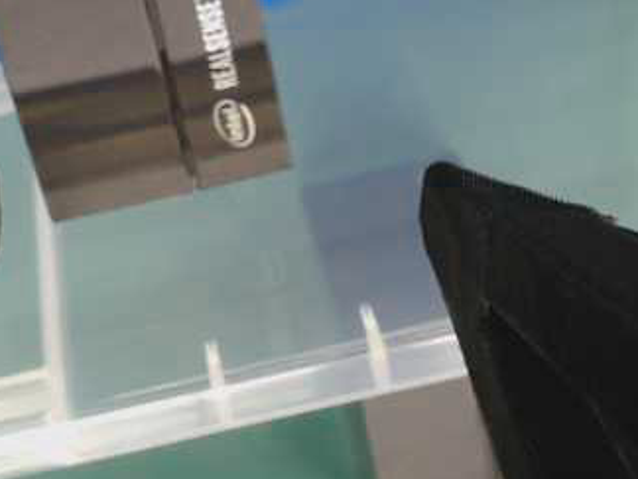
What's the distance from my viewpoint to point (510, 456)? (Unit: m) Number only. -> 0.136
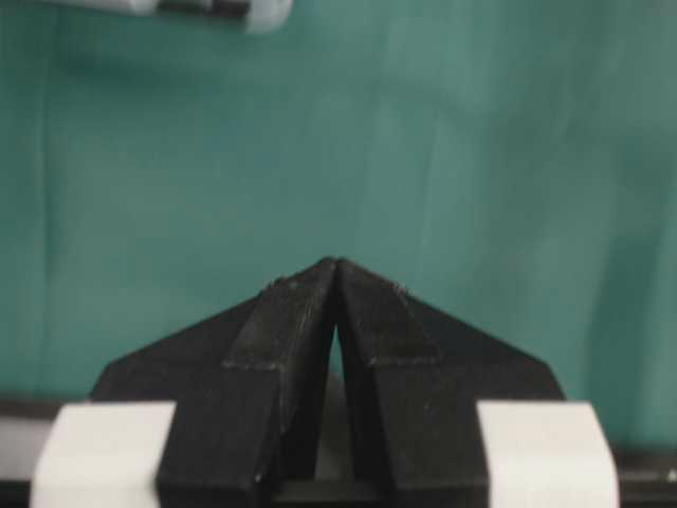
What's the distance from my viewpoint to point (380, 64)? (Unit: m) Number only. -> 0.422
